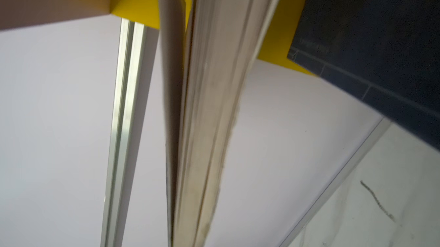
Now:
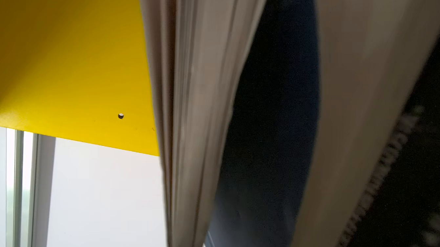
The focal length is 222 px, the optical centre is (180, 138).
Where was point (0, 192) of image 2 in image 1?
[106, 98]
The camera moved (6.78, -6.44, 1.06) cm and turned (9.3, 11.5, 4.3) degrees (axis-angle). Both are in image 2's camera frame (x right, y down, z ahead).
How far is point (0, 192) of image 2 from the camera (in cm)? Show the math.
Same point in image 1: (106, 98)
Lens distortion: small
Corrected for the turn = (106, 98) rotated by (-9.3, -11.5, -4.3) degrees = (52, 140)
Shift in x = 52 - 0 = 52 px
Pixels from centre = 52 - 180 = -128 px
Depth = (focal length × move right - pixels from centre × move ahead) / shift = (222 × 6.78 - (-128) × 1.06) / 52 = (1505.16 - (-135.68)) / 52 = 1640.84 / 52 = 31.6 cm
